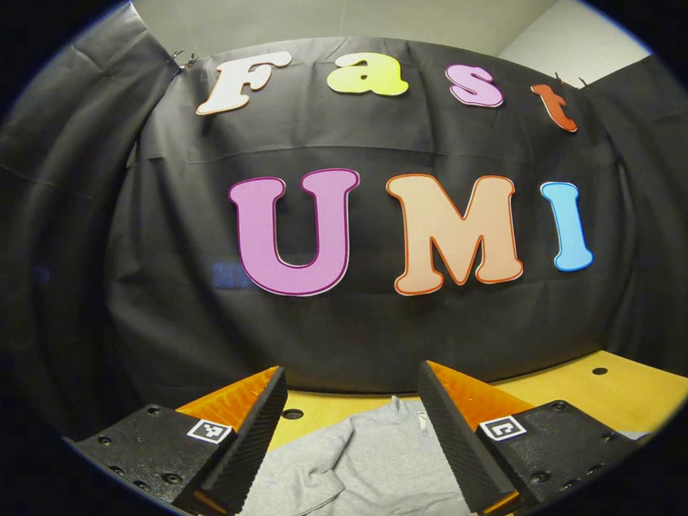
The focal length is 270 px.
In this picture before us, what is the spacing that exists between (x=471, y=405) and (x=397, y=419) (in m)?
0.481

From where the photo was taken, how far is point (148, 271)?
1.821 ft

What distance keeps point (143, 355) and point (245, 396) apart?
699 millimetres

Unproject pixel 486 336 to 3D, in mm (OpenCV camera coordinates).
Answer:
(353, 226, 550)

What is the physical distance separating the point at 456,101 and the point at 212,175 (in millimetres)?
739

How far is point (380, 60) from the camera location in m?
0.595

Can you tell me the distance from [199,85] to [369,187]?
758 millimetres

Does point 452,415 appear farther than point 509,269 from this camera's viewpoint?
No

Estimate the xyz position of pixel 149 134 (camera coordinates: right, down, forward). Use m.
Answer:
(-0.615, -0.429, 0.550)

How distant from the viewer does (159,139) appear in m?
0.562

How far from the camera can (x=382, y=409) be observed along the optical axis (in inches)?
19.11

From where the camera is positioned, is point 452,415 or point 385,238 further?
point 385,238

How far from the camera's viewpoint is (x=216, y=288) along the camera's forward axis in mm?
596

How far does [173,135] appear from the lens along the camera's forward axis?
22.79 inches

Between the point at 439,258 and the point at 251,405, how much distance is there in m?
0.553

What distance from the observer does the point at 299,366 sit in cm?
60.2

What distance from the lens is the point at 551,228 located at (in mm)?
551

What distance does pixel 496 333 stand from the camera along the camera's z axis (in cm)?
54.4

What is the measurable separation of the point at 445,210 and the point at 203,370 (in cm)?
78.9

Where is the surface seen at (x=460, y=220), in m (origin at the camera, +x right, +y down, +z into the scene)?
(0.275, -0.100, 0.567)
